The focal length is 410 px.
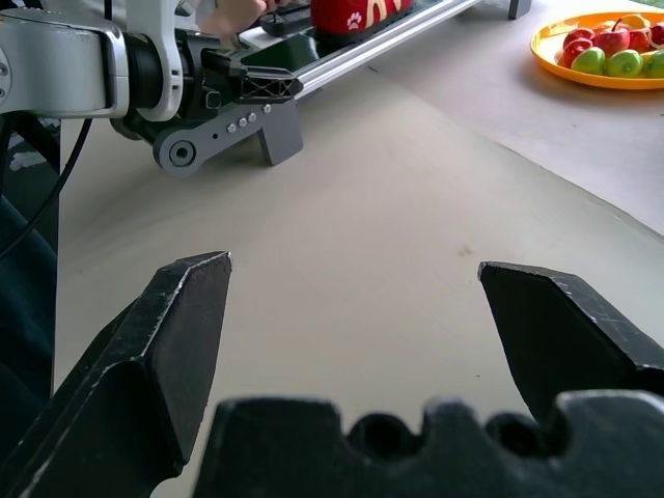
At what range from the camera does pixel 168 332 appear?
0.064 metres

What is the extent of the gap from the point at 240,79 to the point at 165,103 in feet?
0.191

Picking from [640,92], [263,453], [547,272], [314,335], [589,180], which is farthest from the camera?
[640,92]

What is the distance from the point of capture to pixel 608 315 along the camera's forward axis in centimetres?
6.6

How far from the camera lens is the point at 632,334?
0.206 feet

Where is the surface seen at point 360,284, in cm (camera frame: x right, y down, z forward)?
(2.3, 2.6, 28.6)

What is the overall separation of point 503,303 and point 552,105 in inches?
16.27

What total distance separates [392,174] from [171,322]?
0.331 meters

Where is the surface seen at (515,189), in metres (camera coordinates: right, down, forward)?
(0.155, -0.048, 0.336)

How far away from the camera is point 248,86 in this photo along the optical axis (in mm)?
307

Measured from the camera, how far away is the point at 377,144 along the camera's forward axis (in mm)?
414

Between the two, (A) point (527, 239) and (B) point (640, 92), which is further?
(B) point (640, 92)

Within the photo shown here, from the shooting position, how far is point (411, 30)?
0.489 metres

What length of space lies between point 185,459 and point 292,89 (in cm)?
31.5

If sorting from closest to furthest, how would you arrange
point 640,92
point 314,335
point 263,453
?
point 263,453, point 314,335, point 640,92

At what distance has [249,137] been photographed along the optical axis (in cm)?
45.5

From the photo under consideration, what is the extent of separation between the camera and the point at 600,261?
27.1 centimetres

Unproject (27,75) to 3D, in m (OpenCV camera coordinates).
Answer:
(-0.157, -0.090, 0.211)

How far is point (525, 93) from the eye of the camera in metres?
0.447

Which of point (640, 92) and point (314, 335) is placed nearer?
point (314, 335)

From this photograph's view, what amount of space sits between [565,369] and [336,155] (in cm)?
36.1

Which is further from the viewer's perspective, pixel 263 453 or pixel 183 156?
pixel 183 156

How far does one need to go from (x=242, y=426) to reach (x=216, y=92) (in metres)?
0.291
